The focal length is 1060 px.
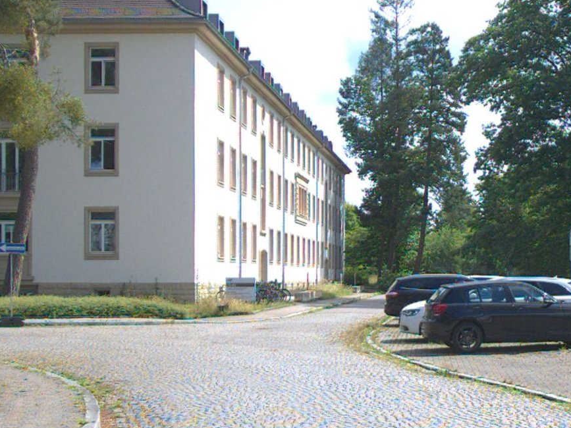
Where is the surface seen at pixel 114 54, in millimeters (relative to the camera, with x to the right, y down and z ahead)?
(-7494, -6697, 48668)

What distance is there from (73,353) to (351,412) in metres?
11.3

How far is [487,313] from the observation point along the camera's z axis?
72.1 ft

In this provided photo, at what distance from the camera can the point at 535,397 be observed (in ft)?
44.5

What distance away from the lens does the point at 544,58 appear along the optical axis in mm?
73099

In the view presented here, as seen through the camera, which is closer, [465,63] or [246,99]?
[246,99]

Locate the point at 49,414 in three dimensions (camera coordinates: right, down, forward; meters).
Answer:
(-2.54, 2.08, 11.81)

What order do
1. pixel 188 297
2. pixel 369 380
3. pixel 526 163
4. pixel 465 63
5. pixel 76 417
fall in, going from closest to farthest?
pixel 76 417
pixel 369 380
pixel 188 297
pixel 526 163
pixel 465 63

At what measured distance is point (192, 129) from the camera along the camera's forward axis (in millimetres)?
48224

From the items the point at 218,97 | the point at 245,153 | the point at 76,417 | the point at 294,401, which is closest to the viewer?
the point at 76,417

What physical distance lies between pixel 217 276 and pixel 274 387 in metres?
37.5

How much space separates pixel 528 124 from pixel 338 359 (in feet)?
156

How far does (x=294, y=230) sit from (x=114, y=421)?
214 ft

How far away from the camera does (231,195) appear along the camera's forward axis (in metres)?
55.9

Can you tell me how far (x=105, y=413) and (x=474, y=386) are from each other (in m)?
5.16

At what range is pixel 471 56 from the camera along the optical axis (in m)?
71.4

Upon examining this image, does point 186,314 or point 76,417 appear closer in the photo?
point 76,417

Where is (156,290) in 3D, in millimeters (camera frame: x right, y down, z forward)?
(-5680, 3235, 47960)

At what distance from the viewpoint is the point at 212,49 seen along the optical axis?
2017 inches

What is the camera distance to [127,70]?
4875cm

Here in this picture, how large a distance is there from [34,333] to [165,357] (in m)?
9.80

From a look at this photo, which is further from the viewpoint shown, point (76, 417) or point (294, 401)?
point (294, 401)

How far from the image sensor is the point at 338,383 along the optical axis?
597 inches
